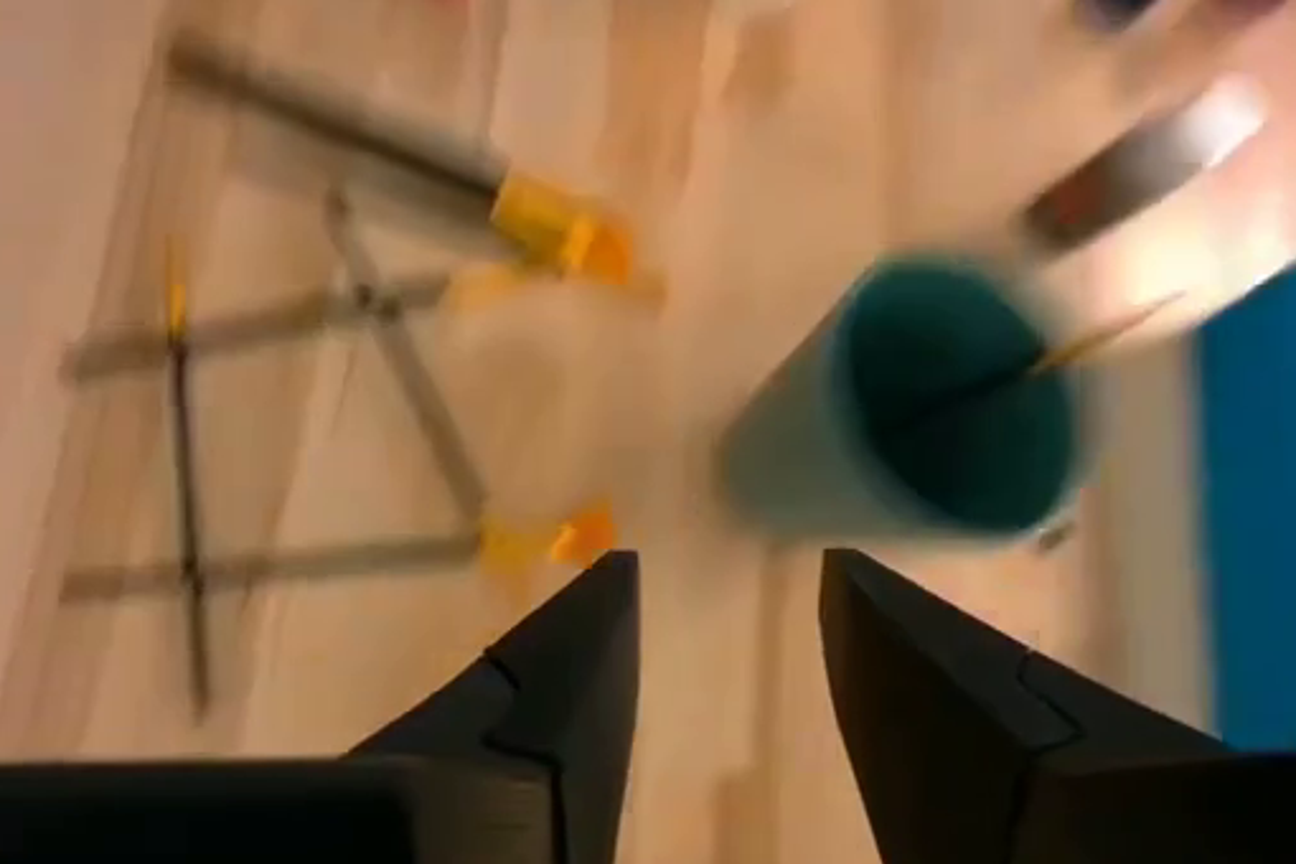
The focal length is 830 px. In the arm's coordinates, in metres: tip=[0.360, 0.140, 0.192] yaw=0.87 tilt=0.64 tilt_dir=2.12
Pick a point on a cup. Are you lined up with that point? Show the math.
Cup: pixel (954, 407)
Going straight down, the gripper lands at: (569, 636)
Error right in the image ≈ 0.113 m
Error up in the image ≈ 0.071 m
Image right, in the arm's axes = (cos(yaw), sin(yaw)) = (cos(0.87), sin(0.87)) = (0.645, 0.764)
Image up, in the arm's axes = (-sin(yaw), cos(yaw)) = (-0.764, 0.645)
Move = error right · image right + error up · image up = 0.113 · (0.645, 0.764) + 0.071 · (-0.764, 0.645) = (0.019, 0.132) m
Goal = tip + move = (0.360, 0.140) + (0.019, 0.132) = (0.379, 0.272) m
Length of the move = √(0.019² + 0.132²) = 0.133 m
Lined up (within 0.02 m)? 0.133 ≥ 0.02, so no
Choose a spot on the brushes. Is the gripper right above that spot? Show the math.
Brushes: pixel (425, 392)
Going straight down, the gripper lands at: (569, 636)
Error right in the image ≈ -0.056 m
Error up in the image ≈ 0.086 m
Image right, in the arm's axes = (cos(yaw), sin(yaw)) = (cos(0.87), sin(0.87)) = (0.645, 0.764)
Image up, in the arm's axes = (-sin(yaw), cos(yaw)) = (-0.764, 0.645)
Move = error right · image right + error up · image up = -0.056 · (0.645, 0.764) + 0.086 · (-0.764, 0.645) = (-0.102, 0.013) m
Goal = tip + move = (0.360, 0.140) + (-0.102, 0.013) = (0.258, 0.153) m
Length of the move = √((-0.102)² + 0.013²) = 0.103 m
Lined up (within 0.02 m)? 0.103 ≥ 0.02, so no
